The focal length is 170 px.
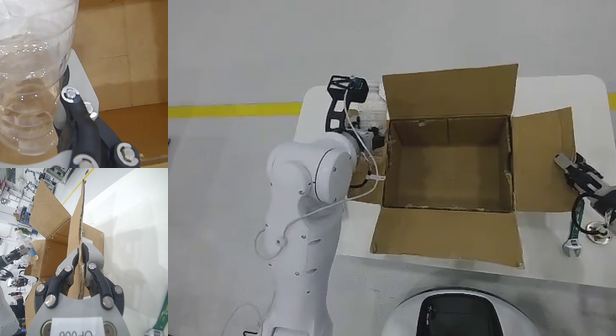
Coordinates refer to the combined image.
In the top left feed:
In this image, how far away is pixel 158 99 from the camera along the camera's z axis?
43.6 cm

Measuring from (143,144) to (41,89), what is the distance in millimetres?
235

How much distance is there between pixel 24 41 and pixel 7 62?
1.5 centimetres

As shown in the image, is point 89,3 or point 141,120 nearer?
point 89,3

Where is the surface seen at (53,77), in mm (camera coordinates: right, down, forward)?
(-17, -3, 99)

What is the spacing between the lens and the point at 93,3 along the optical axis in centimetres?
31.8

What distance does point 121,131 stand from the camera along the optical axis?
13.15 inches

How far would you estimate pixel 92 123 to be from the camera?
0.283 ft

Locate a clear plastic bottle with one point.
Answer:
[17,23]

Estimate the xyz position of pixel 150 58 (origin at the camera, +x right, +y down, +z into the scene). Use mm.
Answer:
(132, -54, 411)

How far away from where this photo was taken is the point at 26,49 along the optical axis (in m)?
0.078

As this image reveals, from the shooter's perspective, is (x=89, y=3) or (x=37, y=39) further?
(x=89, y=3)

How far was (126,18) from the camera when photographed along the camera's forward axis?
37.9cm

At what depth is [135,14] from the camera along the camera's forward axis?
1.249 feet

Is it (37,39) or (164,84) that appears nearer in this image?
(37,39)

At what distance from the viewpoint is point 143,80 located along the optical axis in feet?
1.375

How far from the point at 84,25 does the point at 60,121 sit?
0.978ft

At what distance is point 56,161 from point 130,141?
0.252m
